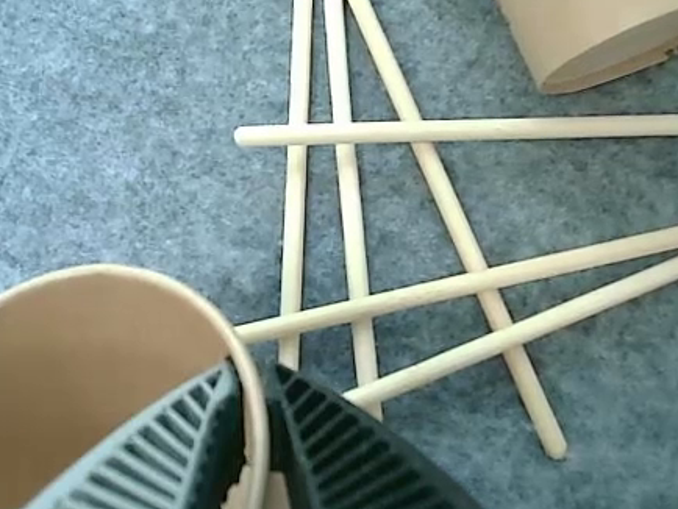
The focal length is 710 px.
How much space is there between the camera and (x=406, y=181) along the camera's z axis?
16.7 centimetres

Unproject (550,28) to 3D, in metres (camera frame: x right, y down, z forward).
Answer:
(0.042, -0.045, 0.144)

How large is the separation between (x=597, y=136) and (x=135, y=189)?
10.8 centimetres

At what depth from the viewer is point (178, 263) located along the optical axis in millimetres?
167

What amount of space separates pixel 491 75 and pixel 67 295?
0.107m

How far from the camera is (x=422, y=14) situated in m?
0.170

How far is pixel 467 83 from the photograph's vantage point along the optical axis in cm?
16.9

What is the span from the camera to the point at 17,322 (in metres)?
0.137

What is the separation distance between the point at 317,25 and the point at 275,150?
3.2 centimetres

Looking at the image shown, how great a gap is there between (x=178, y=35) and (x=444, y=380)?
0.103 metres

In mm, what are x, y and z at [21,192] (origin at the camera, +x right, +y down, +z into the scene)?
(-77, -15, 168)

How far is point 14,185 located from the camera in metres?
0.168

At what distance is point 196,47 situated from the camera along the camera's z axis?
17.0 cm

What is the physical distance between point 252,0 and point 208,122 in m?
0.032

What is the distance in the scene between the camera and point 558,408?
16.0cm

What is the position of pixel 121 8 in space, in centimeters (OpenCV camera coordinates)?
(-5.3, -6.0, 17.1)

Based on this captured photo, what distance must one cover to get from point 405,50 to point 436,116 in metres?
0.017

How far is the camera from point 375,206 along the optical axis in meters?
0.167
